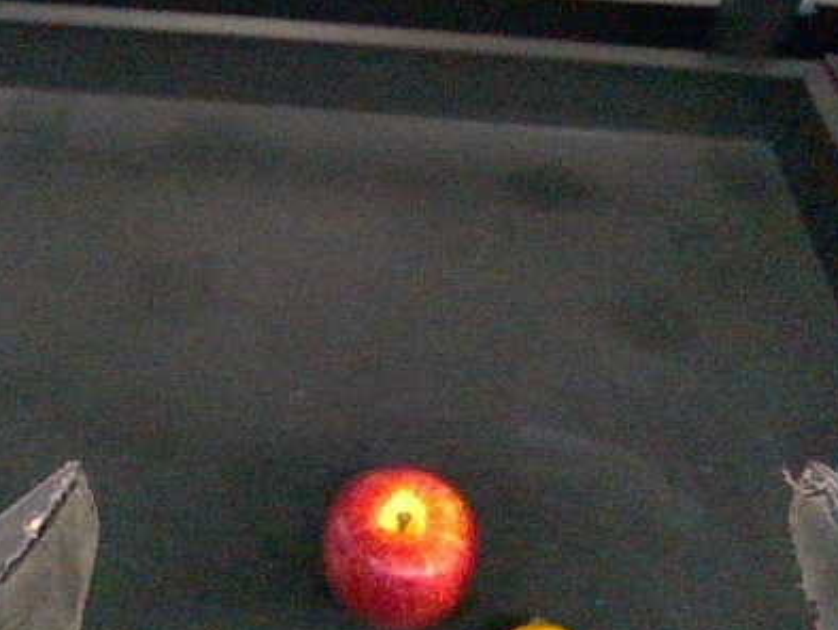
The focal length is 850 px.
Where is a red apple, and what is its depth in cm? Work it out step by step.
Position in the image: (403, 539)
Edge pixels: (324, 549), (475, 549)
Size in pixels = 475 - 324 = 151 px
Actual size: about 7.6 cm
Depth = focal length * actual size / size in pixels = 850 * 7.6 / 151 = 42.8 cm
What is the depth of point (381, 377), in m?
0.547
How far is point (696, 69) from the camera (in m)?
0.681
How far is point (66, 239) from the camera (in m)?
0.618
